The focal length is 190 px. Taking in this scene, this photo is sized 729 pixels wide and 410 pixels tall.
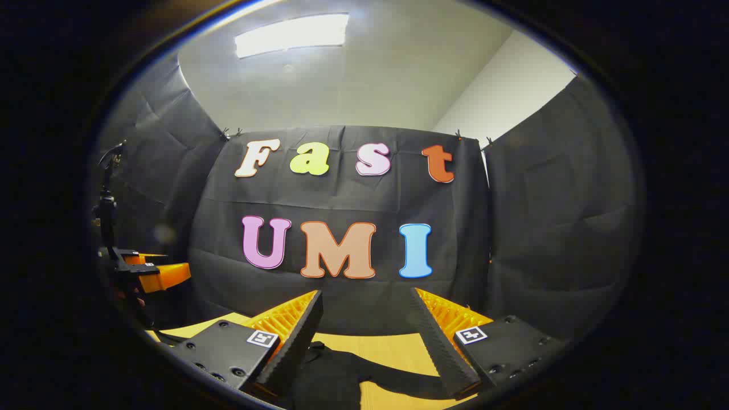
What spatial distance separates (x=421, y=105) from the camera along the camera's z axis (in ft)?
5.766

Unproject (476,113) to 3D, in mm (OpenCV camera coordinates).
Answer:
(1136, -1215, 1266)

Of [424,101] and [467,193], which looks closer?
[467,193]

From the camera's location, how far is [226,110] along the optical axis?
1.491 meters

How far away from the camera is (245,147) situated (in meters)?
0.931

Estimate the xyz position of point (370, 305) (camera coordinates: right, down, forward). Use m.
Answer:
(0.049, 0.431, 0.788)

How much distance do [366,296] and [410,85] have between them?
2.249 meters

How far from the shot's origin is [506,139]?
0.802m

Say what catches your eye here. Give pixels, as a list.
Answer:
- dark sleeve (398, 382)

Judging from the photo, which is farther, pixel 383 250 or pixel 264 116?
pixel 264 116

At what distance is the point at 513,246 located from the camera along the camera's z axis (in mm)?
764

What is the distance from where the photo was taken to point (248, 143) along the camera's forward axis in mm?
950

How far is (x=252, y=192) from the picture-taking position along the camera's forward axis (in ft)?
2.852

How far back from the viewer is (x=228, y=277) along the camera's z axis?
0.720m

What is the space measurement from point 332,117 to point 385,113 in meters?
0.673

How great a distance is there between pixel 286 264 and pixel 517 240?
48.46 inches

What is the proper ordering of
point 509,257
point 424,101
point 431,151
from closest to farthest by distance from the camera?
1. point 509,257
2. point 431,151
3. point 424,101

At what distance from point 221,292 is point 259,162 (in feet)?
2.754
